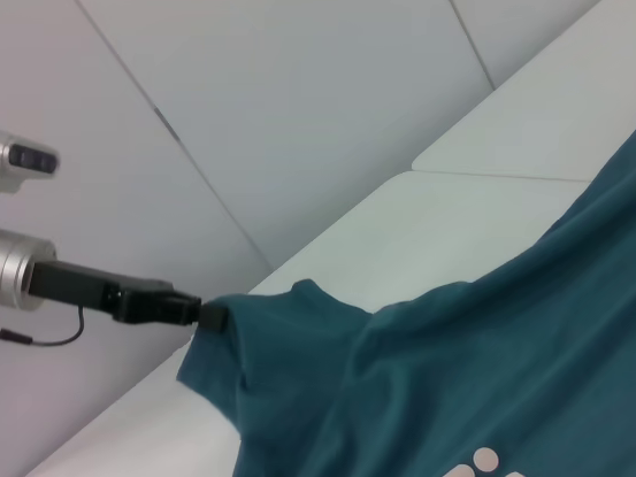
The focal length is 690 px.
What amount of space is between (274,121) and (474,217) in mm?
312

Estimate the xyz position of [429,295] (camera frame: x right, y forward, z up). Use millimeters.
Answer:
(86, 535, -45)

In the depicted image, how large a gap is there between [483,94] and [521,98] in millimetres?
106

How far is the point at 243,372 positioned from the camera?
56.3 cm

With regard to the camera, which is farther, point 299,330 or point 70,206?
point 70,206

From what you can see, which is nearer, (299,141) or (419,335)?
(419,335)

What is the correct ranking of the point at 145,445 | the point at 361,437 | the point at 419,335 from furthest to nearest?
the point at 145,445 > the point at 419,335 > the point at 361,437

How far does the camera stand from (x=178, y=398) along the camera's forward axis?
0.701 metres

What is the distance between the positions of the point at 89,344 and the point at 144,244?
130mm

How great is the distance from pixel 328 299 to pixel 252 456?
0.180m

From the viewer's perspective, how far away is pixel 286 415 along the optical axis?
528mm

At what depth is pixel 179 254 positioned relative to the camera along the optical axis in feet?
2.807

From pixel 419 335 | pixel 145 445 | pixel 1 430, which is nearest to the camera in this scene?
pixel 419 335

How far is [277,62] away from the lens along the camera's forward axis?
0.844m

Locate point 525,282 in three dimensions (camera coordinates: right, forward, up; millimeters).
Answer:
(149, 497, -31)

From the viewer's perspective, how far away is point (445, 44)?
0.908 m

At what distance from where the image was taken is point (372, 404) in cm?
48.8

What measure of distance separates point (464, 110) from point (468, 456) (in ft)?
2.038

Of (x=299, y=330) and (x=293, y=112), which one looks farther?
(x=293, y=112)

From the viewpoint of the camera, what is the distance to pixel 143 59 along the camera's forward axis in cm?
79.5

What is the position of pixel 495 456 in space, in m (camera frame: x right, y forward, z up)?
(0.101, 0.396, -0.125)

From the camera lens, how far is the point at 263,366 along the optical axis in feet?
1.836

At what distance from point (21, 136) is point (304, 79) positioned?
325 millimetres
